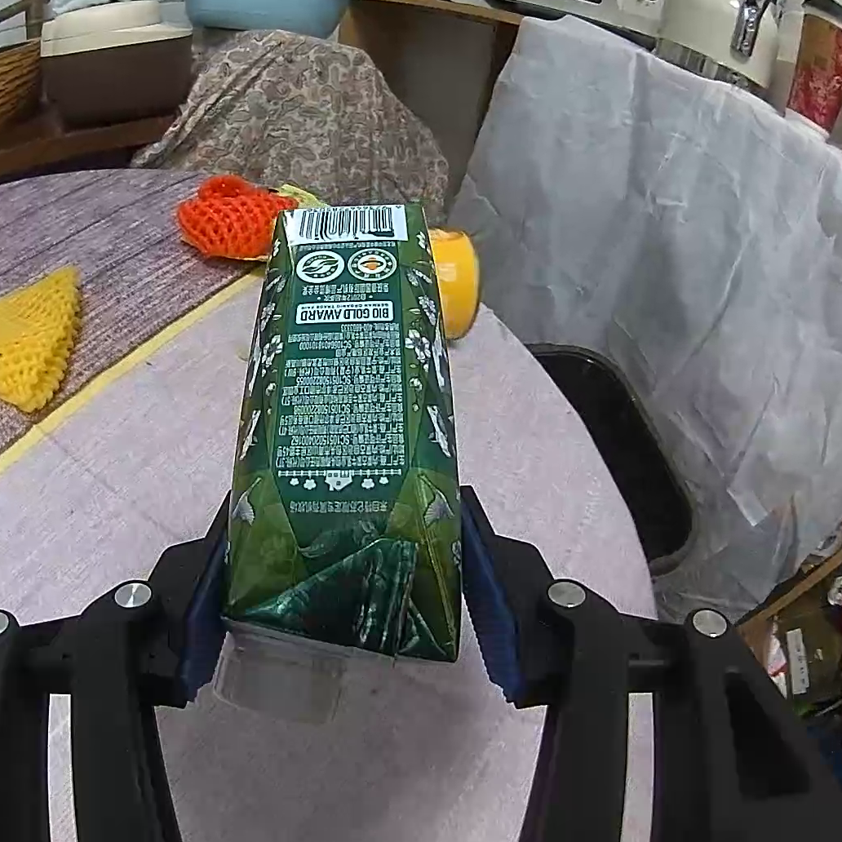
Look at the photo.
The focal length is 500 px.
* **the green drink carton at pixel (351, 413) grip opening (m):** 0.05
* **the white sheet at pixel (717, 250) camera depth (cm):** 44
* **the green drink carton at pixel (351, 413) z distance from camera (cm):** 10
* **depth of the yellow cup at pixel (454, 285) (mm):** 261
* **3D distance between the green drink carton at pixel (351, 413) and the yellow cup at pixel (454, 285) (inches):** 7
